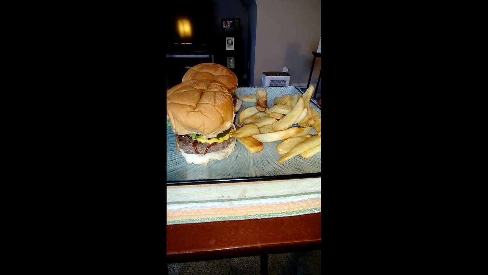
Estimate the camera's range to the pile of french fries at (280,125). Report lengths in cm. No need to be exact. 45 cm.
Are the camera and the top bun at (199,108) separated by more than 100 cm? No.
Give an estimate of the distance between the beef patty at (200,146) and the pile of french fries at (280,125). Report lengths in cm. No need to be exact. 15 cm.
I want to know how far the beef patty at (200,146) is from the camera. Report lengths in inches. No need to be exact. 16 in.
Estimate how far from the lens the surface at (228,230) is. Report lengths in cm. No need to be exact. 26 cm.
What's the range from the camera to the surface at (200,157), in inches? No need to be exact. 16 in.
